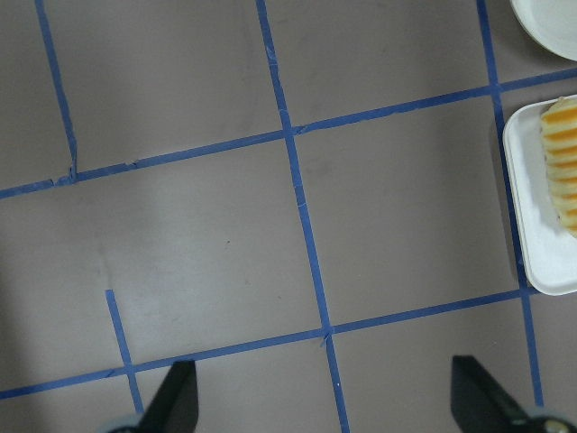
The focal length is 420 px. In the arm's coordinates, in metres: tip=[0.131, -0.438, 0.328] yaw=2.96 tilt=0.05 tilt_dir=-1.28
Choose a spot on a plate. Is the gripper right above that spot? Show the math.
Plate: at (547, 245)
Where the gripper would land: (308, 252)
Gap right in the image ≈ 0.280 m
Gap up in the image ≈ 0.003 m
Image right, in the arm's axes = (cos(yaw), sin(yaw)) = (cos(2.96), sin(2.96)) = (-0.984, 0.181)
Image up, in the arm's axes = (-sin(yaw), cos(yaw)) = (-0.181, -0.984)
Move = gap right × image right + gap up × image up = 0.280 × (-0.984, 0.181) + 0.003 × (-0.181, -0.984) = (-0.276, 0.048) m
New position = tip + move = (0.131, -0.438) + (-0.276, 0.048) = (-0.145, -0.390) m
Length of the move = √((-0.276)² + 0.048²) = 0.280 m
Lined up (within 0.02 m)? 0.280 ≥ 0.02, so no
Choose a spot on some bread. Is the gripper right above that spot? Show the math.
Bread: at (560, 119)
Where the gripper would land: (308, 252)
Gap right in the image ≈ 0.268 m
Gap up in the image ≈ 0.142 m
Image right, in the arm's axes = (cos(yaw), sin(yaw)) = (cos(2.96), sin(2.96)) = (-0.984, 0.181)
Image up, in the arm's axes = (-sin(yaw), cos(yaw)) = (-0.181, -0.984)
Move = gap right × image right + gap up × image up = 0.268 × (-0.984, 0.181) + 0.142 × (-0.181, -0.984) = (-0.289, -0.091) m
New position = tip + move = (0.131, -0.438) + (-0.289, -0.091) = (-0.158, -0.529) m
Length of the move = √((-0.289)² + (-0.091)²) = 0.303 m
Lined up (within 0.02 m)? 0.303 ≥ 0.02, so no
